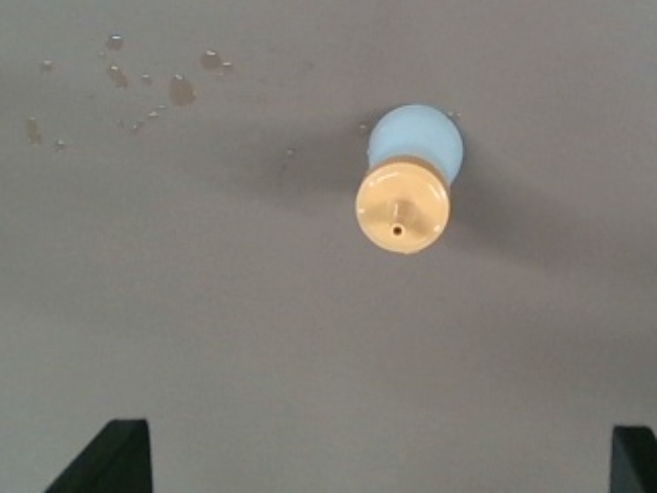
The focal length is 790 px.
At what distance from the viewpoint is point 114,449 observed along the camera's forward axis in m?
0.146

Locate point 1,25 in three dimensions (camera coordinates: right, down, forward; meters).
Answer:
(-0.244, -0.168, 0.611)

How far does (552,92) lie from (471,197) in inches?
3.99

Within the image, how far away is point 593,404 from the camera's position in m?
0.635

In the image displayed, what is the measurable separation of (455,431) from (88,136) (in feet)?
1.234

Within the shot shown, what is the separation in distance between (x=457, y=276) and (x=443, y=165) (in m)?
0.143

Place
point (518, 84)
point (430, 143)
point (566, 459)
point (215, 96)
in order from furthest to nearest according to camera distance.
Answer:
point (566, 459) > point (215, 96) > point (518, 84) > point (430, 143)

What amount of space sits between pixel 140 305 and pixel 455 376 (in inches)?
10.25

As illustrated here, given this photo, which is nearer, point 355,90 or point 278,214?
point 355,90

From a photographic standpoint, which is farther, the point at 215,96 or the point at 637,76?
the point at 215,96

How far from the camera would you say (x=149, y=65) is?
0.603 m

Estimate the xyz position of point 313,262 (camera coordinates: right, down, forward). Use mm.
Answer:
(-10, 12, 633)

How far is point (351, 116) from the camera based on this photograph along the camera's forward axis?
1.937 feet

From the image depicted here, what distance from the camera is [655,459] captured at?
131mm

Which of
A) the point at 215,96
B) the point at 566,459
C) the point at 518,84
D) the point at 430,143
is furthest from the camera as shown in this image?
the point at 566,459

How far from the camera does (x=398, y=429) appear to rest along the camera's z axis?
66.9 cm

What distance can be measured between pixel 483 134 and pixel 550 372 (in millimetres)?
203

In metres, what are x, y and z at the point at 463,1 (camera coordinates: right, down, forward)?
(0.098, -0.178, 0.549)

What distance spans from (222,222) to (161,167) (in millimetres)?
63

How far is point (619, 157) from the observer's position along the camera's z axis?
0.567 meters

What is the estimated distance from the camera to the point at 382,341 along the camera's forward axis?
646 mm

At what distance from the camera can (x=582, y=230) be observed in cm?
59.0
